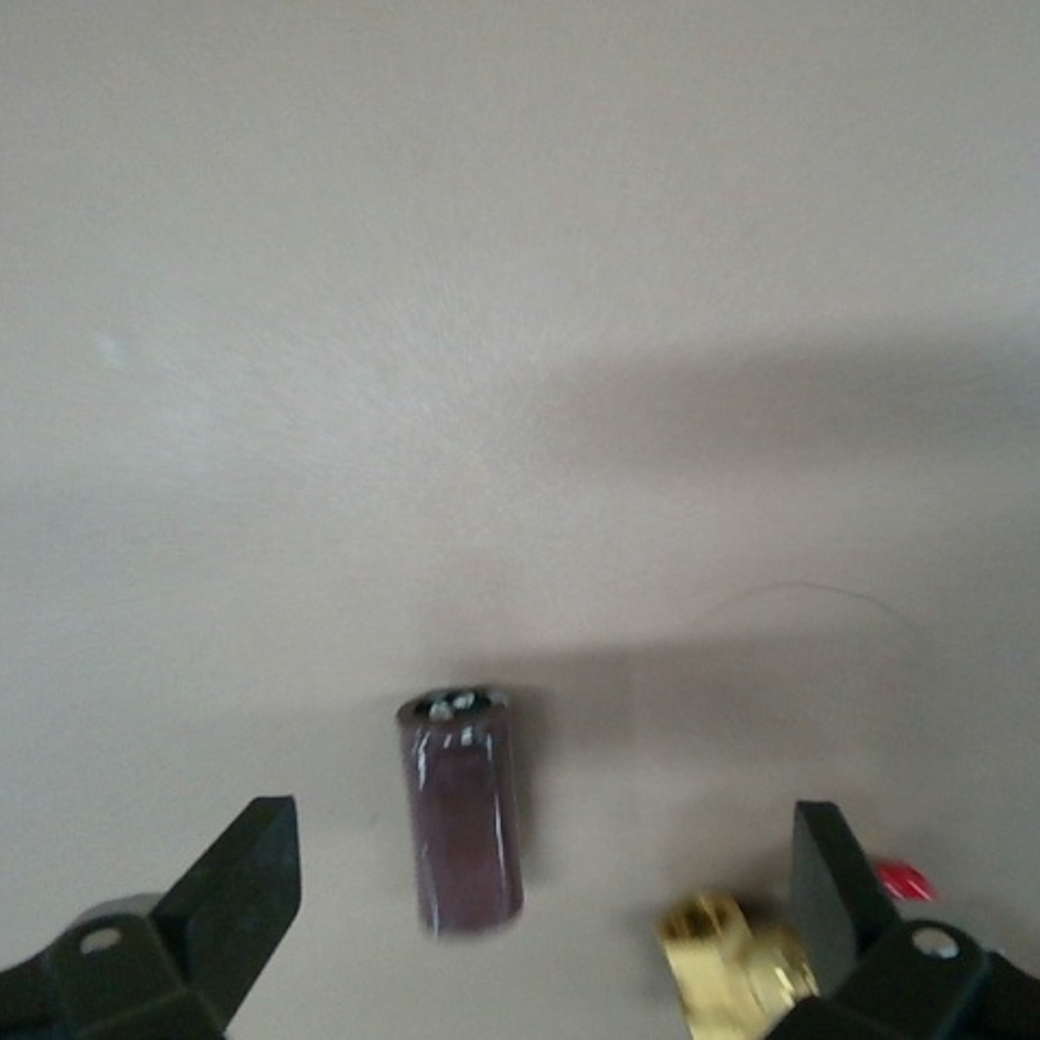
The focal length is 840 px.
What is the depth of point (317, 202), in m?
0.221
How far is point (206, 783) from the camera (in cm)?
25.1
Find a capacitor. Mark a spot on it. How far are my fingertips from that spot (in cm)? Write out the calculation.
Where the fingertips would meet: at (545, 846), depth ~ 16.4 cm
Capacitor: at (462, 811), depth ~ 22.1 cm
Ahead = object depth - fingertip depth = 22.1 - 16.4 = 5.7 cm
Right of the fingertips ~ -2.5 cm
Down from the fingertips ~ 1.2 cm
Total distance = sqrt(ahead**2 + right**2 + down**2) = sqrt(5.7**2 + (-2.5)**2 + 1.2**2) = 6.3 cm
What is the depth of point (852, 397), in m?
0.218
